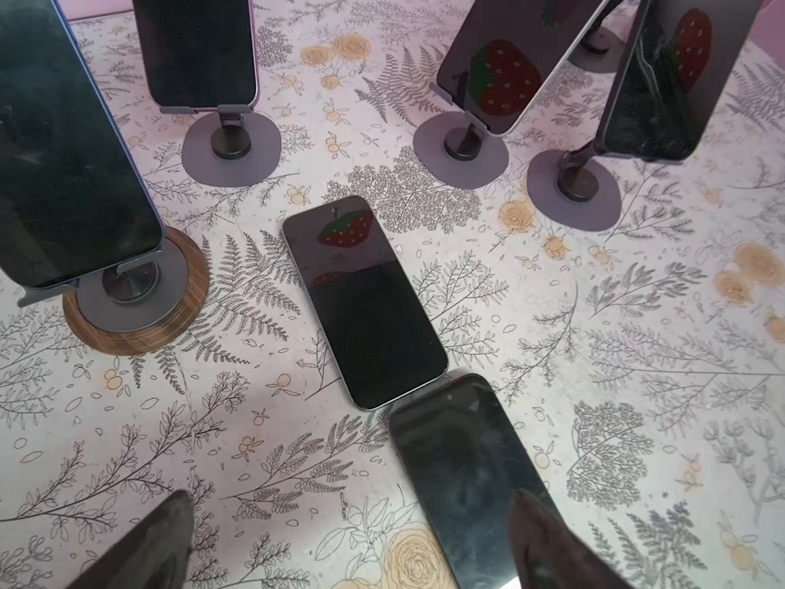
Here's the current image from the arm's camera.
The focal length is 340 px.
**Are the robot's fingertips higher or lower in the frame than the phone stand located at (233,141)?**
lower

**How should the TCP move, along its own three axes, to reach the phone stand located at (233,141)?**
9.6 cm left, 8.3 cm up, 25.6 cm forward

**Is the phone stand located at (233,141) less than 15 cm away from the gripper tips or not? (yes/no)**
no

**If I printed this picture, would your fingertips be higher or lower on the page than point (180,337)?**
lower

